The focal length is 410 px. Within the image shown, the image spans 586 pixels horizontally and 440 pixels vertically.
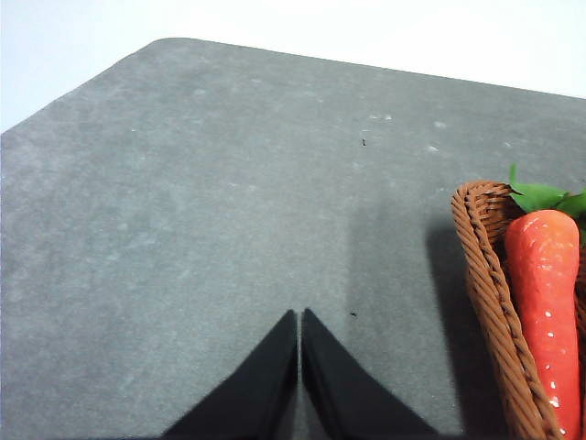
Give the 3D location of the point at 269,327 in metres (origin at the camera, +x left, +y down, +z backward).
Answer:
(0.022, 0.067, -0.258)

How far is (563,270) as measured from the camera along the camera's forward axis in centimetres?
24.0

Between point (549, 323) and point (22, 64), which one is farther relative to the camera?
point (22, 64)

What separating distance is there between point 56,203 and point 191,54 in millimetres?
411

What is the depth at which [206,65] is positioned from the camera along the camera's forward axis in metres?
0.621

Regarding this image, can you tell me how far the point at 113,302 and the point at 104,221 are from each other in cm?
8.4

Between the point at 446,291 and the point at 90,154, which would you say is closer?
the point at 446,291

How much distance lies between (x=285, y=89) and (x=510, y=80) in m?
0.389

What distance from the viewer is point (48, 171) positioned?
0.359 m

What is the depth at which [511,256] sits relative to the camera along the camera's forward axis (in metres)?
0.264

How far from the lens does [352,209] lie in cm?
36.8

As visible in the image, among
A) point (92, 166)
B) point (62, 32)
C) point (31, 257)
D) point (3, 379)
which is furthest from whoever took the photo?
point (62, 32)

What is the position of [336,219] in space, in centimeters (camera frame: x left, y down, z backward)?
(-2.7, 0.0, -35.4)

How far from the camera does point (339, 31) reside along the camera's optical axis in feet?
2.223

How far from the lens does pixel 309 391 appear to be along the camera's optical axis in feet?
0.315

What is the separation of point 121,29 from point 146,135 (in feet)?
1.277

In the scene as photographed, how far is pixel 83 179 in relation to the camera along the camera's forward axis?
0.356 m

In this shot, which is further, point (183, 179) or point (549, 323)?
point (183, 179)

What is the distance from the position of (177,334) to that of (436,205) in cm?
25.5

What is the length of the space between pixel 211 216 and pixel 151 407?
15.9 centimetres

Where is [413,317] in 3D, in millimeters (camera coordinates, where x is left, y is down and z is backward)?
(-72, 65, -278)

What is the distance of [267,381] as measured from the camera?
0.084m

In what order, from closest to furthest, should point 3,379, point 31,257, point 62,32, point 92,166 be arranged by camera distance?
point 3,379 → point 31,257 → point 92,166 → point 62,32
